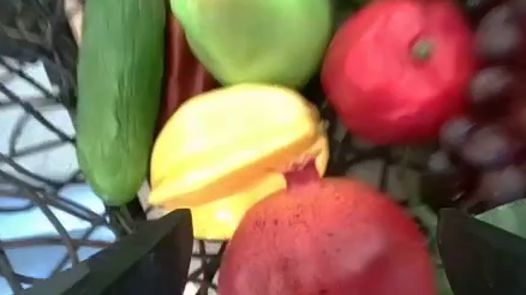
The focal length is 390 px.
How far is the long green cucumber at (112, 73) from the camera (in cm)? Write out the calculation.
Real span ≈ 4.2 cm
Opposite edges: (78, 71), (163, 76)
Span in the image = √((163 - 78)² + (76 - 71)²) = 85 px
Distance from the camera = focal length × real span / span in the image = 390 × 4.2 / 85 = 19.3 cm
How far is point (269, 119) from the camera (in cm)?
16.2
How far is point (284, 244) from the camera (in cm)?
11.6
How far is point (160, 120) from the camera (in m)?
0.198
